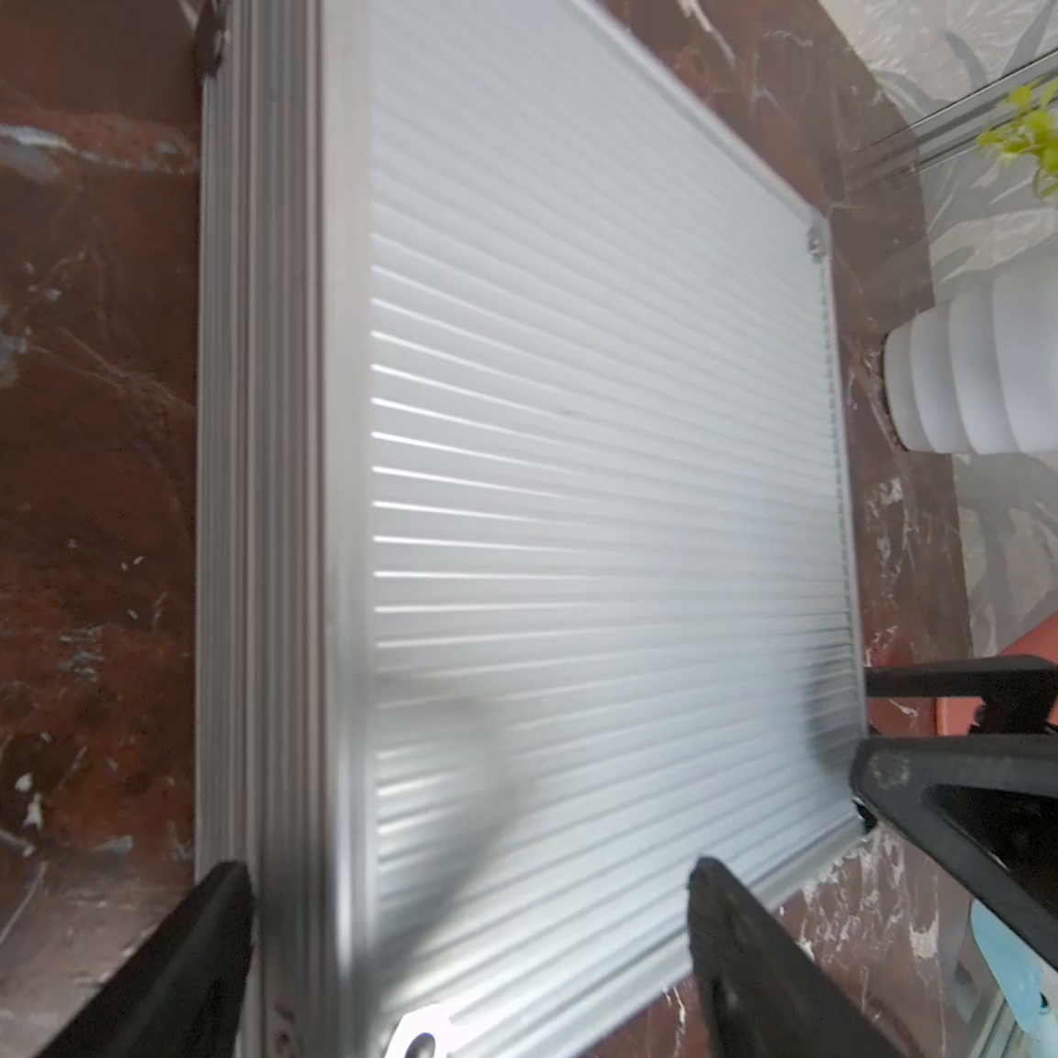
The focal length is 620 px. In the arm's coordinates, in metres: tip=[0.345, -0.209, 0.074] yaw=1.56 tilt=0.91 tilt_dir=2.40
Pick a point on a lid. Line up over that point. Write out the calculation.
Lid: at (591, 475)
Where the gripper would land: (436, 880)
Offset right in the picture ≈ 0.033 m
Offset up in the picture ≈ 0.068 m
Picture right, in the arm's axes = (cos(yaw), sin(yaw)) = (cos(1.56), sin(1.56)) = (0.011, 1.000)
Picture up, in the arm's axes = (-sin(yaw), cos(yaw)) = (-1.000, 0.011)
Move = offset right · picture right + offset up · picture up = 0.033 · (0.011, 1.000) + 0.068 · (-1.000, 0.011) = (-0.068, 0.034) m
Target = tip + move = (0.345, -0.209) + (-0.068, 0.034) = (0.277, -0.175) m
Distance to move = √((-0.068)² + 0.034²) = 0.076 m
Lined up already (within 0.02 m)? 0.076 ≥ 0.02, so no
